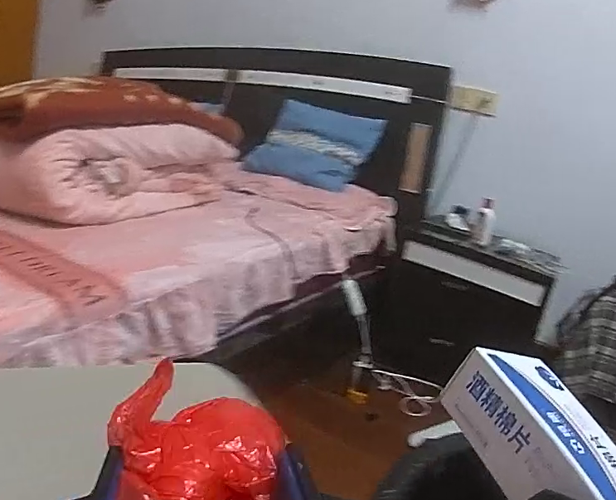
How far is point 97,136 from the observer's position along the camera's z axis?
1.100 m

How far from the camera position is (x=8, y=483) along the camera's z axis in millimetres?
283

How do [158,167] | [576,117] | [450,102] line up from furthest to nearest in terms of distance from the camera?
[450,102] > [576,117] > [158,167]

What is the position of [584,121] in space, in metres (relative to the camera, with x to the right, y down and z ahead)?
(0.994, -0.480, 1.580)

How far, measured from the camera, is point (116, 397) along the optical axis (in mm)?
412

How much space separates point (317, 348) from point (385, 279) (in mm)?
354

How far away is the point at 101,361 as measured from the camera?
80.0cm

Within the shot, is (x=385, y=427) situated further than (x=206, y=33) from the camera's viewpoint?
No

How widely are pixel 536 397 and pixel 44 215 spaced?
1.105 metres

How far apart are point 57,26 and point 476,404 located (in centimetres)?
351.7

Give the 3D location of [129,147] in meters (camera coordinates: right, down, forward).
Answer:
(-0.426, -0.263, 1.181)

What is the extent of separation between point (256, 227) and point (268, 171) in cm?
55.7

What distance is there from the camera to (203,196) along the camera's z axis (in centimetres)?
144.9

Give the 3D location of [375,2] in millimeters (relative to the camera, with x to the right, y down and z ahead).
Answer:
(313, -1002, 1880)

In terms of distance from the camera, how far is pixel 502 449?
0.568 feet

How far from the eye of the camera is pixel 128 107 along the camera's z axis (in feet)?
3.794

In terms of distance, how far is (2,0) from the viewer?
266.4 centimetres

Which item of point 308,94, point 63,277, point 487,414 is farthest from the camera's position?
point 308,94

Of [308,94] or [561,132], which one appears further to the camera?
[308,94]

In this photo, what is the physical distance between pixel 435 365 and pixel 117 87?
125.5 cm

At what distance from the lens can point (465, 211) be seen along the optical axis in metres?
1.809

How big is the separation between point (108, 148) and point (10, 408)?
0.885 metres

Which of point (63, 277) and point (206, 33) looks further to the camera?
point (206, 33)
